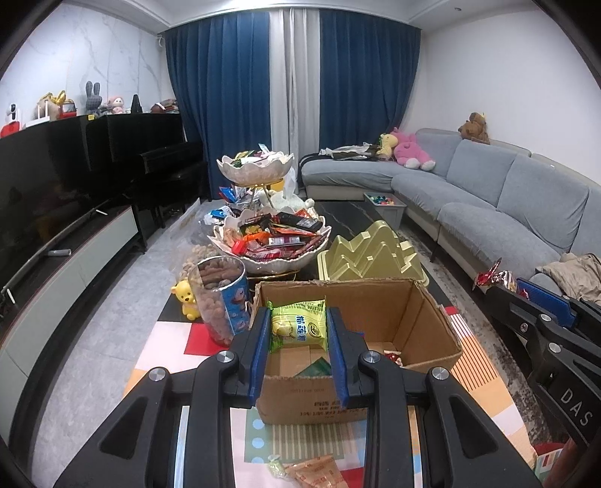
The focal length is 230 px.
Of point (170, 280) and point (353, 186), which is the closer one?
point (170, 280)

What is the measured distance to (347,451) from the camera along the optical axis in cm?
22.3

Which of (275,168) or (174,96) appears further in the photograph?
(174,96)

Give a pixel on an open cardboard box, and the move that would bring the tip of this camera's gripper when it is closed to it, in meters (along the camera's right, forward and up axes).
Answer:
[425, 319], offset (0.177, 0.149, -0.055)

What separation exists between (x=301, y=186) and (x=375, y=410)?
2277mm

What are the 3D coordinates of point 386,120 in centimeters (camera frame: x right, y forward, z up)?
(103.4, 222.3, 157.5)

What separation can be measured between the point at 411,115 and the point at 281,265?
9.455ft

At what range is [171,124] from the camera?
1927mm

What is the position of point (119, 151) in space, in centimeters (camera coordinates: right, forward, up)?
(-135.0, 122.1, 78.3)

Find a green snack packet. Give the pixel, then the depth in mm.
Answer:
[298,326], 112 mm

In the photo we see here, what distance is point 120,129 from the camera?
1152 mm

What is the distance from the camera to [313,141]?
2371 millimetres

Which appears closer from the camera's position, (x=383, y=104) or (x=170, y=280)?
(x=170, y=280)

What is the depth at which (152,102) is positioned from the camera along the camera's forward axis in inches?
71.09

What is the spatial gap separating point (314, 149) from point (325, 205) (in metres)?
1.712

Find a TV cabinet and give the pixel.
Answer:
(68, 259)

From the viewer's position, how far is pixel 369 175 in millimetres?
1738

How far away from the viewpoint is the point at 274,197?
0.833 meters

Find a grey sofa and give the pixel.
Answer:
[507,199]

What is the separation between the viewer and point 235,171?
0.485 metres

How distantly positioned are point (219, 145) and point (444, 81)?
2645 millimetres

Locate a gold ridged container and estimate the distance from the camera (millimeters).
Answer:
(368, 255), 377 millimeters
